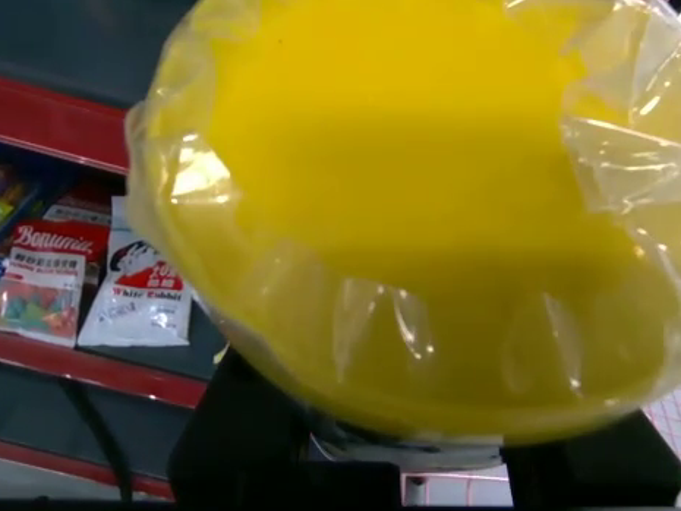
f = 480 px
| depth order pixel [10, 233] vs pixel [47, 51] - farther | pixel [10, 233] |
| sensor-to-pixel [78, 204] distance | 73 centimetres |
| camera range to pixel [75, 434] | 92 centimetres |
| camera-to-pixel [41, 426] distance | 92 centimetres |
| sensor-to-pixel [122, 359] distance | 63 centimetres |
